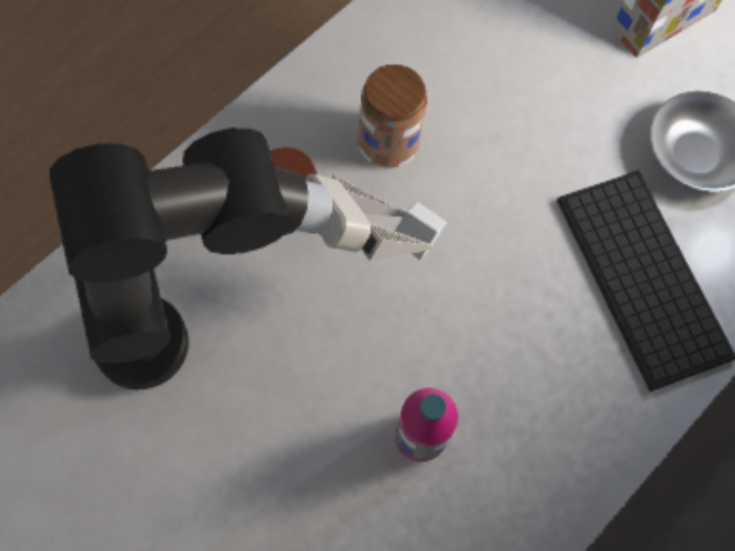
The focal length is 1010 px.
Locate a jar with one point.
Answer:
[392, 114]

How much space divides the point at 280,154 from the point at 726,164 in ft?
2.146

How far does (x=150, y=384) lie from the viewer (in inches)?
51.27

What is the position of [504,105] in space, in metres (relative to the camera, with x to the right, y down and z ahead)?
(0.203, -0.253, 1.501)

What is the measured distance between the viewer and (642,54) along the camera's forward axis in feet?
5.051

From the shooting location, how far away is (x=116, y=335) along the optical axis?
1144mm

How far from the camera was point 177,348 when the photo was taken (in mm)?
1306

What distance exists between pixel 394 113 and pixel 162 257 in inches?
18.06

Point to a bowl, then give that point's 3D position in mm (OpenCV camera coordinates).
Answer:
(705, 141), at (498, -197, 1489)

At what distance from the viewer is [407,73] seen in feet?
4.417

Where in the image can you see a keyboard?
(646,280)

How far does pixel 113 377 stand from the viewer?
129.0 centimetres

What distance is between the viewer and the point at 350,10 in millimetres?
1550

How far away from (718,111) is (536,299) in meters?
0.406

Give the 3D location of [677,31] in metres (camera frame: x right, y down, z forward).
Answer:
(0.474, -0.374, 1.547)

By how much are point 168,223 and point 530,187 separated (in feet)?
2.098

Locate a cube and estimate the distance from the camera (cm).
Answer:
[420,227], 122.1 cm

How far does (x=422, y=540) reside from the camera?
4.152 feet
